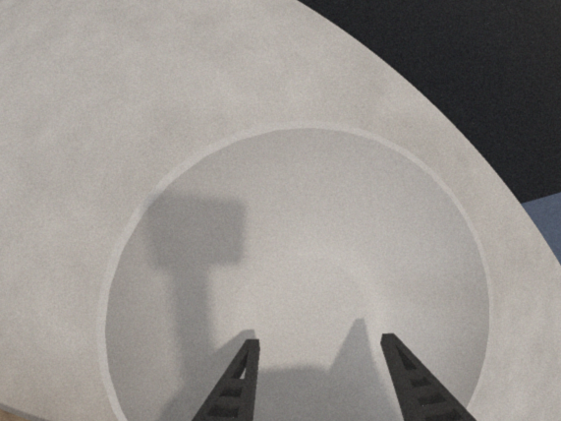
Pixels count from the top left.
approach-axis distance from fingertips to the bowl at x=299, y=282: 26 mm
up-down alignment to the bowl, tool frame: 12 mm up
the spot at x=252, y=173 in-plane gripper correction: 25 mm left / 60 mm up
the spot at x=275, y=86 L/R of the fingertips: left
Hand cam up/down from the gripper's centerline for the spot at x=275, y=86: up
lateral correction for the spot at x=81, y=68: left
the spot at x=81, y=68 depth along approach from the fingertips: 62 mm
